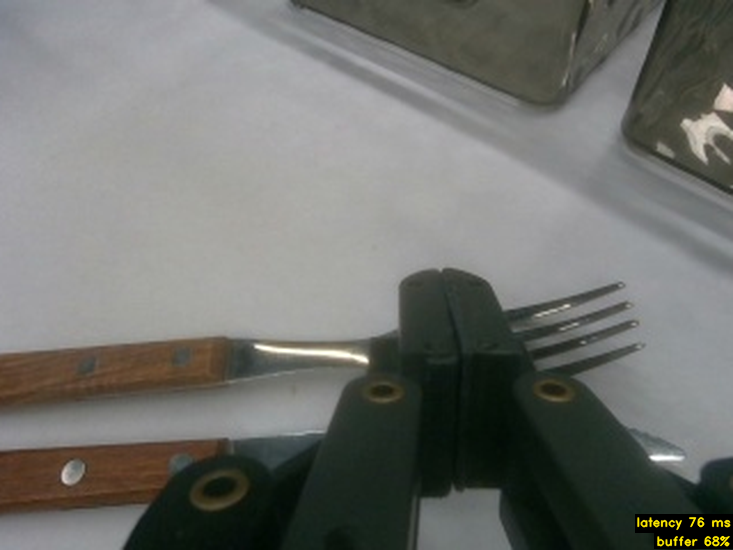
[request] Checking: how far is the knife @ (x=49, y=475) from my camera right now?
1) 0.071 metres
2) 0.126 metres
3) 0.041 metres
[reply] 2) 0.126 metres
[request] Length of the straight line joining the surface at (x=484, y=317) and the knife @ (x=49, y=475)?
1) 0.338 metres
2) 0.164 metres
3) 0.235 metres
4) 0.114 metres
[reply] 4) 0.114 metres
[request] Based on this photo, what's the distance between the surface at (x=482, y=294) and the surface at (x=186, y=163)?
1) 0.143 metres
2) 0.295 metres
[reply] 1) 0.143 metres
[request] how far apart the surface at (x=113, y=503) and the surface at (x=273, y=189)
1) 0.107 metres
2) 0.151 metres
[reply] 1) 0.107 metres
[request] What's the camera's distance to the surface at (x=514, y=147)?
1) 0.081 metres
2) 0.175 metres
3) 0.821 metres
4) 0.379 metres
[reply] 2) 0.175 metres
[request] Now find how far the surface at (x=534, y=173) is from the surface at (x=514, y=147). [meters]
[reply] 0.014 metres
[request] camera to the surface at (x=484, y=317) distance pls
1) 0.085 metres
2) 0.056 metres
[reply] 1) 0.085 metres
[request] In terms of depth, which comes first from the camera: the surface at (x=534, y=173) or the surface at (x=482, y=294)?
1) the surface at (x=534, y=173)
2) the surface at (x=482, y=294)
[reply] 2) the surface at (x=482, y=294)
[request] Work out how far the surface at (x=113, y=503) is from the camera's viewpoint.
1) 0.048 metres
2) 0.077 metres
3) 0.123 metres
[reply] 3) 0.123 metres
